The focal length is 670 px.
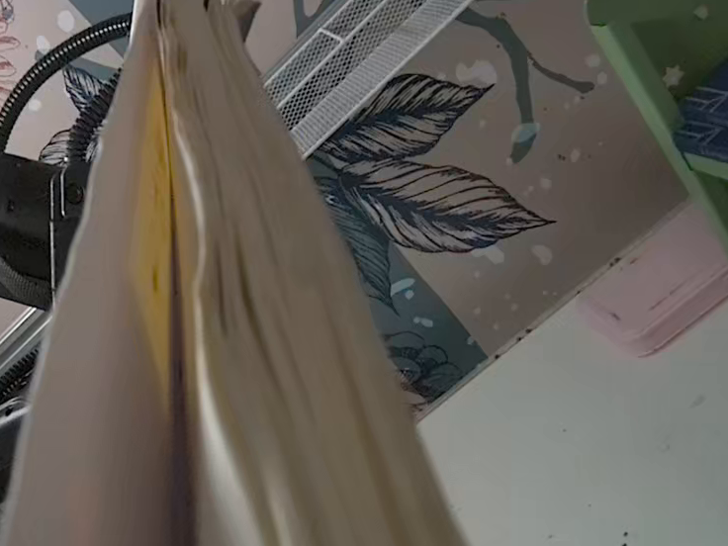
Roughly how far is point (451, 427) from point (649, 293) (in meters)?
0.214

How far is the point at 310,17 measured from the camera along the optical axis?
0.675 metres

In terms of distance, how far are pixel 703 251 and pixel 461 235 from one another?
8.66 inches

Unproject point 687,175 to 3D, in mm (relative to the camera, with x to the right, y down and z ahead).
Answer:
(144, -41, 367)

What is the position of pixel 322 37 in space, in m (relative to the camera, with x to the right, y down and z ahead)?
(-0.046, -0.211, 0.664)

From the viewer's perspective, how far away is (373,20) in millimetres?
657

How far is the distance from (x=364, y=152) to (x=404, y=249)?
0.375ft

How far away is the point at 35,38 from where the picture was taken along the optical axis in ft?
1.975

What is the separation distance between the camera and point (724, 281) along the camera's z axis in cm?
65.4

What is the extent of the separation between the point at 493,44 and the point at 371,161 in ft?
0.513

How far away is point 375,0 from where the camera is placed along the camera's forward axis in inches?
25.56

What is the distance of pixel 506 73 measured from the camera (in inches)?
29.56

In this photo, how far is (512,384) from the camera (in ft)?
2.404

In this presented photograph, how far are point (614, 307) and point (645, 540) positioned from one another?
0.208m

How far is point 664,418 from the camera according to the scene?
0.610 meters

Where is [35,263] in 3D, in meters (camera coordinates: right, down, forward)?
(-0.169, -0.005, 0.316)

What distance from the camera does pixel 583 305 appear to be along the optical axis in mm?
714
